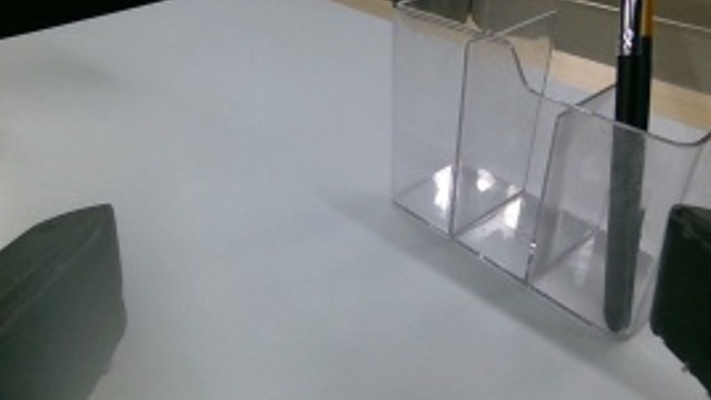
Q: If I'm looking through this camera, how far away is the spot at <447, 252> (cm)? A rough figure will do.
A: 26 cm
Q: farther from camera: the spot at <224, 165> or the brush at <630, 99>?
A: The spot at <224, 165>
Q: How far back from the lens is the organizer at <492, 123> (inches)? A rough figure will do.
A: 9 in
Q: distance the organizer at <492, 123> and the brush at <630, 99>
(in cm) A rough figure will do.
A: 5 cm
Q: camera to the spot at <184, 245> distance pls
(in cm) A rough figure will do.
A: 27 cm
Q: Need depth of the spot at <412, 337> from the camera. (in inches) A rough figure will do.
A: 9 in
